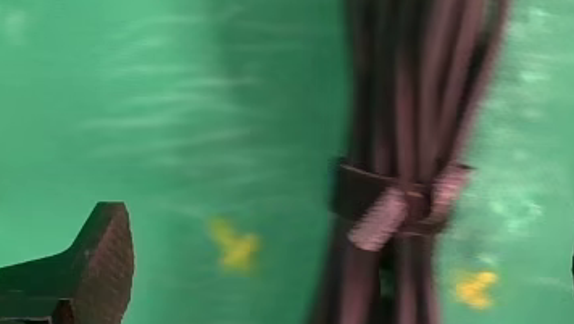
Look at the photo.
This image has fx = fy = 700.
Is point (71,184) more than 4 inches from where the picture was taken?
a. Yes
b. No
a
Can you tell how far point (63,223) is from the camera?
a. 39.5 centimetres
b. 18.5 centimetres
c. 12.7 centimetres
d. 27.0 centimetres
b
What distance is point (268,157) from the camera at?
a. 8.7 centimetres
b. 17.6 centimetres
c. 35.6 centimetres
b
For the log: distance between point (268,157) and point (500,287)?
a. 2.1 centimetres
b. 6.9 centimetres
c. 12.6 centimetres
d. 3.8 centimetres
b
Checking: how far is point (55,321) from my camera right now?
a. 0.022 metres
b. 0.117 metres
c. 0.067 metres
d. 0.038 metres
b
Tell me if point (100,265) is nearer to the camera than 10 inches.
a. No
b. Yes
b
